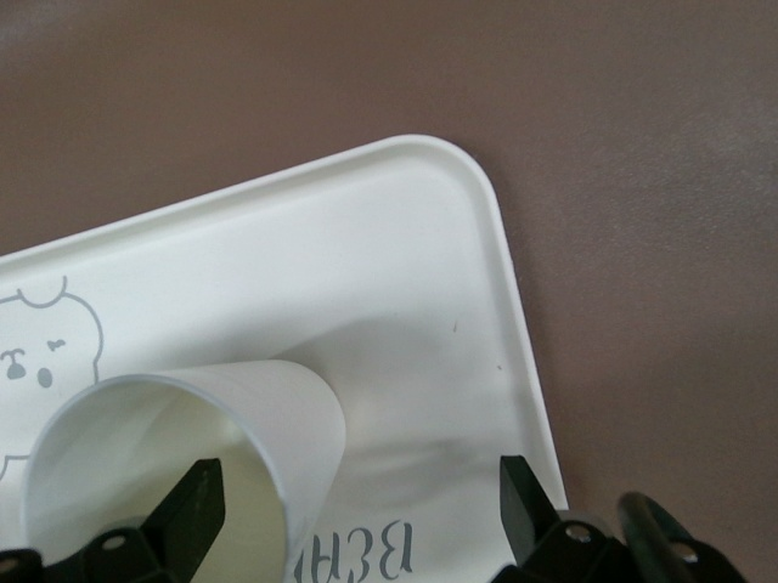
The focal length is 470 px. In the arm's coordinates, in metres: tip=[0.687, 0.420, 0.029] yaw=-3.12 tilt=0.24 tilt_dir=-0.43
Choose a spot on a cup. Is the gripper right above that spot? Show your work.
Cup: at (119, 443)
Where the gripper would land: (379, 439)
Offset right in the picture ≈ -0.072 m
Offset up in the picture ≈ 0.012 m
Picture right, in the arm's axes = (cos(yaw), sin(yaw)) = (cos(-3.12), sin(-3.12)) = (-1.000, -0.022)
Picture up, in the arm's axes = (-sin(yaw), cos(yaw)) = (0.022, -1.000)
Move = offset right × picture right + offset up × picture up = -0.072 × (-1.000, -0.022) + 0.012 × (0.022, -1.000) = (0.072, -0.010) m
Target = tip + move = (0.687, 0.420) + (0.072, -0.010) = (0.759, 0.410) m
Length of the move = √(0.072² + (-0.010)²) = 0.073 m
Lined up (within 0.02 m)? 0.073 ≥ 0.02, so no
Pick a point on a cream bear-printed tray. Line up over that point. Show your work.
Cream bear-printed tray: at (358, 266)
Where the gripper would land: (379, 439)
Offset right in the picture ≈ -0.007 m
Offset up in the picture ≈ 0.070 m
Picture right, in the arm's axes = (cos(yaw), sin(yaw)) = (cos(-3.12), sin(-3.12)) = (-1.000, -0.022)
Picture up, in the arm's axes = (-sin(yaw), cos(yaw)) = (0.022, -1.000)
Move = offset right × picture right + offset up × picture up = -0.007 × (-1.000, -0.022) + 0.070 × (0.022, -1.000) = (0.009, -0.070) m
Target = tip + move = (0.687, 0.420) + (0.009, -0.070) = (0.696, 0.350) m
Length of the move = √(0.009² + (-0.070)²) = 0.071 m
Already lined up (within 0.02 m)? 0.071 ≥ 0.02, so no
